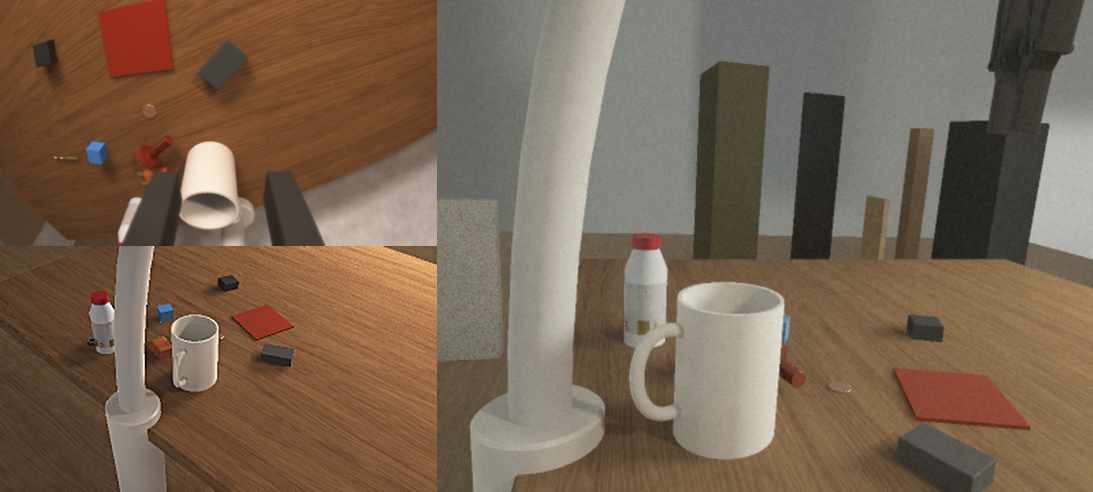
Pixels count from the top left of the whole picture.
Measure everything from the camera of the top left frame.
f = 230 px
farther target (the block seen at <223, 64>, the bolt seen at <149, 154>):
The bolt.
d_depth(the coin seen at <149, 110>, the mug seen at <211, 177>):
5 centimeters.
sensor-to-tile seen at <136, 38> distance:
28 centimeters.
